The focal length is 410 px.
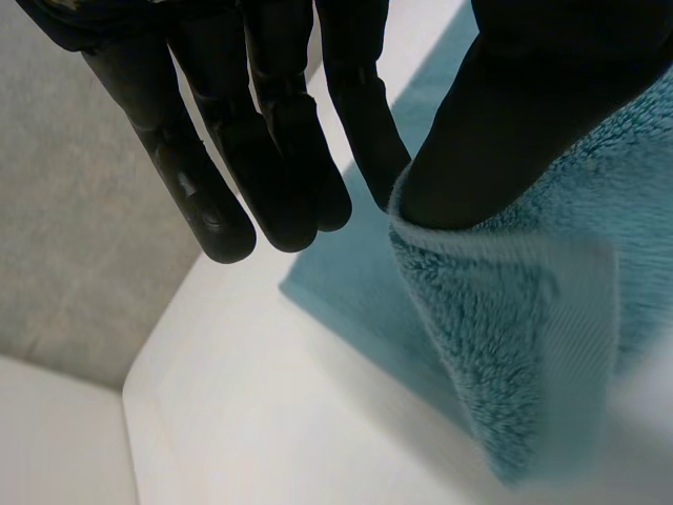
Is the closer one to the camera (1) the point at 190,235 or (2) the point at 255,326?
(2) the point at 255,326

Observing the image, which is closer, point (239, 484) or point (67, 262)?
point (239, 484)

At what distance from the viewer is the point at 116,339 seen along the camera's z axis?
656 mm

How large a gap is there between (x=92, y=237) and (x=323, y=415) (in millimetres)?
491

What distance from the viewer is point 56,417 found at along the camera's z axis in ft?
1.653

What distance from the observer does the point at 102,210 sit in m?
0.614

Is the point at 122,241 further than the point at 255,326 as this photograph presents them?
Yes

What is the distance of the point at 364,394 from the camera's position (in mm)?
299

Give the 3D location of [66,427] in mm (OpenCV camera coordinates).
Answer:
(-328, 208, 496)

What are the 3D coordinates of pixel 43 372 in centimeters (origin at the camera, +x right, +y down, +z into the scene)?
(-42.1, 16.8, 58.6)

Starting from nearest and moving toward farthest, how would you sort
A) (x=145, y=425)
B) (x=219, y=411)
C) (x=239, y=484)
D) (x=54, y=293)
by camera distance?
(x=239, y=484) < (x=219, y=411) < (x=145, y=425) < (x=54, y=293)

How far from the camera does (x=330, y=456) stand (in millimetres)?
286

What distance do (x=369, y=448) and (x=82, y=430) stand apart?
42.0cm

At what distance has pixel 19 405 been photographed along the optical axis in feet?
1.601

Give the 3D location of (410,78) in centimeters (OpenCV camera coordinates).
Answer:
(9.5, -23.2, 53.7)

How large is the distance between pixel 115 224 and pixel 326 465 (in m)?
0.514

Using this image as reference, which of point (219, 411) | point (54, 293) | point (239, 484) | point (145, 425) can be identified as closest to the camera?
point (239, 484)

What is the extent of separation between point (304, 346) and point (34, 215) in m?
0.463

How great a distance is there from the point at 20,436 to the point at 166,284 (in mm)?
286

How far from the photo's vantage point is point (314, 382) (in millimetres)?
335

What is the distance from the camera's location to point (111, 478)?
45.2 cm

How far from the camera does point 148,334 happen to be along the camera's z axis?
67.7cm

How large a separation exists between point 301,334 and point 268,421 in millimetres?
80
